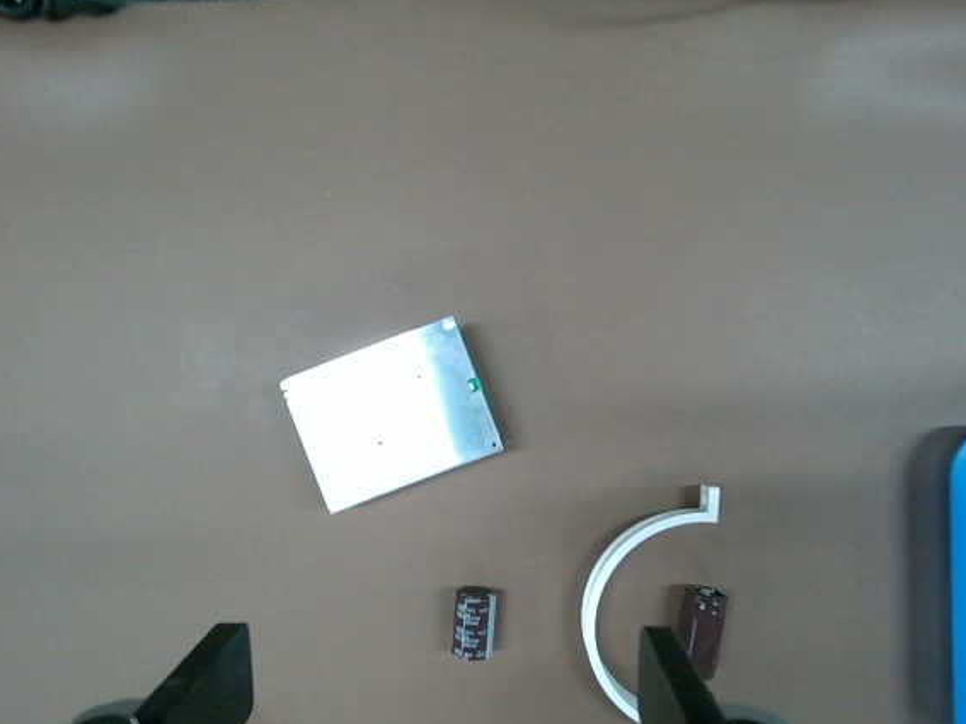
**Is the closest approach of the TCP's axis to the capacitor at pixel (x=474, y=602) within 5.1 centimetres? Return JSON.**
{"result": false}

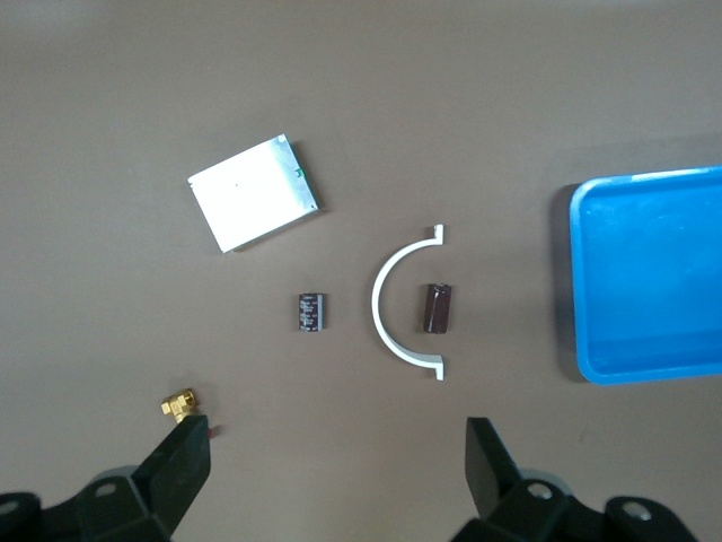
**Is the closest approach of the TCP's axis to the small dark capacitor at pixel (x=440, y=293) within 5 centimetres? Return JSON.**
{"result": false}

